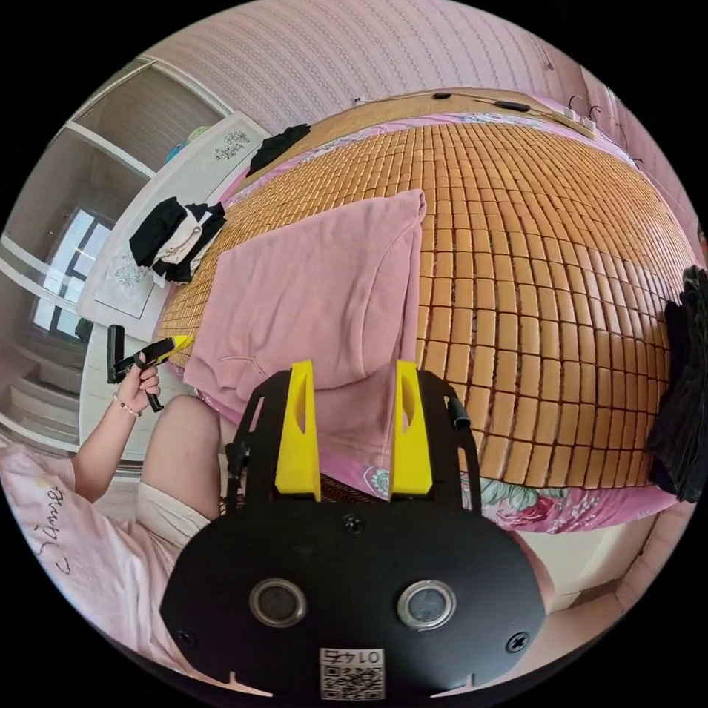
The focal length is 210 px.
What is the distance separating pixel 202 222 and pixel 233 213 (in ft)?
0.635

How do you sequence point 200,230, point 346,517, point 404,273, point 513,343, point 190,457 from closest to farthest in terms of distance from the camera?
point 346,517, point 513,343, point 404,273, point 190,457, point 200,230

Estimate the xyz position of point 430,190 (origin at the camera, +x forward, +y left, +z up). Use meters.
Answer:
(0.277, -0.128, 0.276)

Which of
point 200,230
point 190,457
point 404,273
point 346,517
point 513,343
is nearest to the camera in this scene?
point 346,517

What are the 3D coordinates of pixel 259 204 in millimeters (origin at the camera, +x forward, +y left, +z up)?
(596, 336, 538)

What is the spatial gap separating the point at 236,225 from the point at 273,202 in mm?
213

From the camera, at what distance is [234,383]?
1.036 ft

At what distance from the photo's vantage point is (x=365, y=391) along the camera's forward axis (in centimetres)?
21.4

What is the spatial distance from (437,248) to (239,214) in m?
0.848

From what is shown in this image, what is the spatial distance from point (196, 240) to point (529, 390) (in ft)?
3.207

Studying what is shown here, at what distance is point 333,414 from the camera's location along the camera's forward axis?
223mm

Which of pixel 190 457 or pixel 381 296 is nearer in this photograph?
pixel 381 296

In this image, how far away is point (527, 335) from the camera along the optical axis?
6.54 inches

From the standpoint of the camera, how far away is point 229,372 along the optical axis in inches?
12.91

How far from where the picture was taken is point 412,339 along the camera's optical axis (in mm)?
212

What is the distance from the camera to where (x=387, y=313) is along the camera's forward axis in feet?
0.733

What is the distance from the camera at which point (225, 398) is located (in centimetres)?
32.0

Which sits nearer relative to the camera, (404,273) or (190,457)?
(404,273)

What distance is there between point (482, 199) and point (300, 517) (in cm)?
39.8

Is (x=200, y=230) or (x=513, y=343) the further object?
(x=200, y=230)

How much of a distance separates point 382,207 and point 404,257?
0.351ft

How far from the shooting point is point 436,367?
199 mm

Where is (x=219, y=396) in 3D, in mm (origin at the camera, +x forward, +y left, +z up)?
(330, 246, -75)
